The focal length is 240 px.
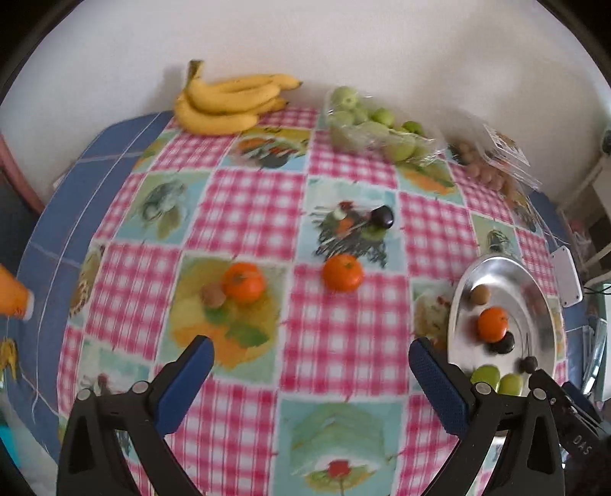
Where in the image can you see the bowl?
[535,290]

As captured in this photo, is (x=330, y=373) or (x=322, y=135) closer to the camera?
(x=330, y=373)

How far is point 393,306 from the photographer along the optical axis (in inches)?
8.94

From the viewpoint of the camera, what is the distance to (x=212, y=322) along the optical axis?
0.206 metres

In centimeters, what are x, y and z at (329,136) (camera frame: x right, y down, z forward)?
(3.0, -19.4, 30.6)

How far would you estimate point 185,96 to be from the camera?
0.283 m

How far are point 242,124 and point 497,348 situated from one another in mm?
471

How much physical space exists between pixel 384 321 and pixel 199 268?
19.6cm

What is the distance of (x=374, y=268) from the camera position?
243 millimetres

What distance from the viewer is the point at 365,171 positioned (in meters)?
0.302

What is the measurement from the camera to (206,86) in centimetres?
27.8

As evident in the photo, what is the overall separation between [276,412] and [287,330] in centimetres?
7.7

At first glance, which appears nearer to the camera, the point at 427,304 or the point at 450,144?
the point at 427,304

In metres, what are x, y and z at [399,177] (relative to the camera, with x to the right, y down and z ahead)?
(0.130, -0.131, 0.303)

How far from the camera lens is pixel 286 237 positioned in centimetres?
25.0

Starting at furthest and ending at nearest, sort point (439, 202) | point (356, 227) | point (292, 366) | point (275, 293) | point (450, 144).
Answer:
point (450, 144) → point (439, 202) → point (356, 227) → point (275, 293) → point (292, 366)

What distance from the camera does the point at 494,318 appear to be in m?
0.195

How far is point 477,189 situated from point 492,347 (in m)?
0.277

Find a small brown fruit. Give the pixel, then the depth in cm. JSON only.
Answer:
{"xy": [213, 295], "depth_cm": 19.5}

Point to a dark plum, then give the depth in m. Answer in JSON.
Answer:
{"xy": [383, 216], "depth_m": 0.249}
